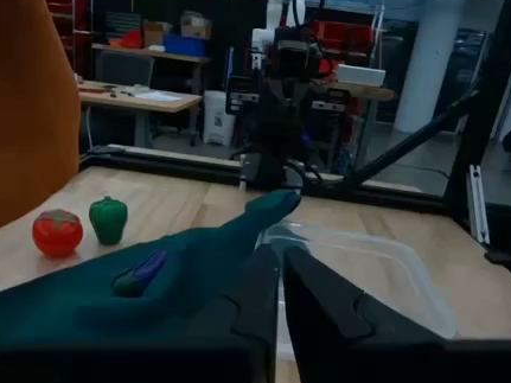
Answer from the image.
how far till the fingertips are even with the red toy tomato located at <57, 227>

about 11.6 inches

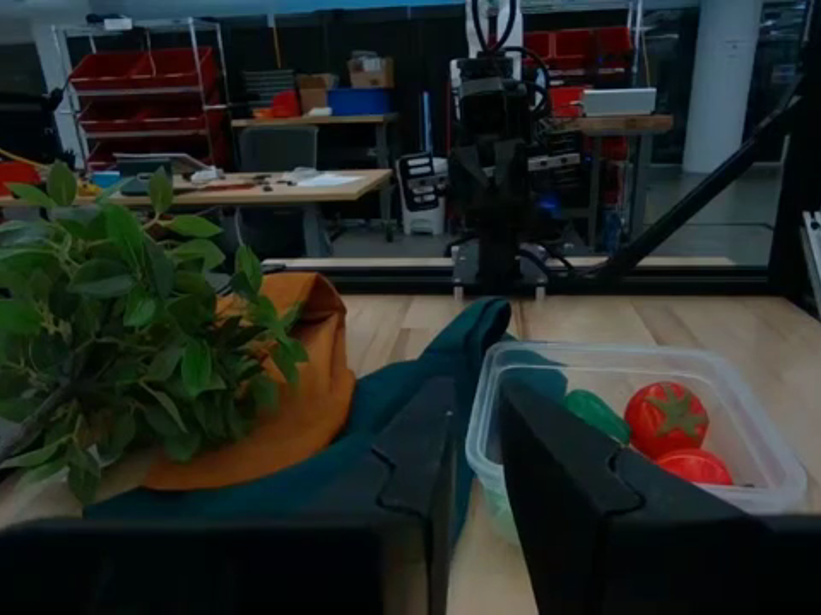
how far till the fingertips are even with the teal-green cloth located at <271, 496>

about 7.5 inches

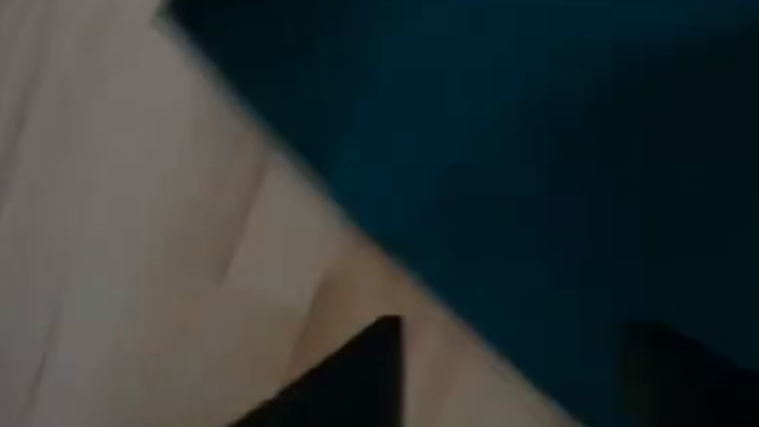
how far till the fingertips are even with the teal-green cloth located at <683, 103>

about 1.4 inches

